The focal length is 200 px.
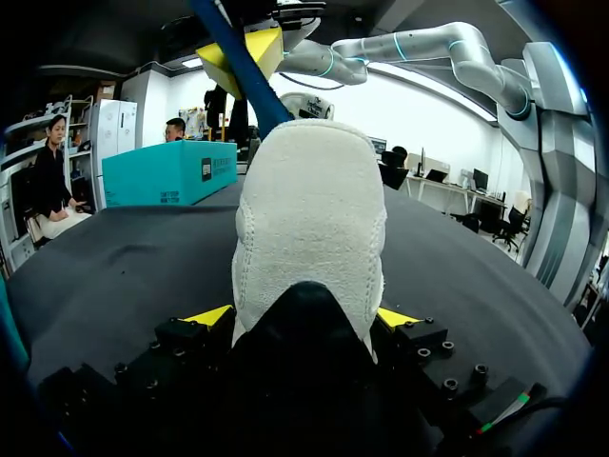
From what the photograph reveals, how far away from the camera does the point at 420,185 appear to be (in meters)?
2.728

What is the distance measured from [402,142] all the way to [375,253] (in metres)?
3.610

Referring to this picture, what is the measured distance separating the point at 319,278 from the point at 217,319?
54 millimetres

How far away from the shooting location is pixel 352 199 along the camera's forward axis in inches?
2.63

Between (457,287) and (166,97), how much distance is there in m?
4.286

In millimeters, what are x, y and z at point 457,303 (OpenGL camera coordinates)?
(151, -68, -145)

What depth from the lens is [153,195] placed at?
34.1 cm

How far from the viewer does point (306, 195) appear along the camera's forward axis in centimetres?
6.7

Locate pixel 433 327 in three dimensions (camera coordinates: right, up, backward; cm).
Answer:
(5.3, -3.8, -6.2)

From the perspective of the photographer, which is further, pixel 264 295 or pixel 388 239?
pixel 388 239

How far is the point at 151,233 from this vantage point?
0.241 m

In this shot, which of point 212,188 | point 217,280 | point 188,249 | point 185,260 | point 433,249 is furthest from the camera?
point 212,188

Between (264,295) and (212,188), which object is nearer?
(264,295)

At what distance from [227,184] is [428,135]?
145.31 inches

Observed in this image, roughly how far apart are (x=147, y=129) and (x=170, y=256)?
11.812 ft

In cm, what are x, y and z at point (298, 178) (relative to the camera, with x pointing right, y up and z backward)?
(-0.2, 1.9, -6.7)

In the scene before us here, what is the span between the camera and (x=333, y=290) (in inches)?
2.63

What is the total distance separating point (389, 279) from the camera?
0.612 feet

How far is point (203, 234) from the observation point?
0.839ft

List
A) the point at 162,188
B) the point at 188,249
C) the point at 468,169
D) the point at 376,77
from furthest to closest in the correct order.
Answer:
the point at 468,169 > the point at 376,77 > the point at 162,188 > the point at 188,249

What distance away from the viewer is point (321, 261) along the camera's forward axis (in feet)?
0.219

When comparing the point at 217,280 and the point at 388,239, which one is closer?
the point at 217,280

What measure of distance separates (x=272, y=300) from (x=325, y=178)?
46 mm
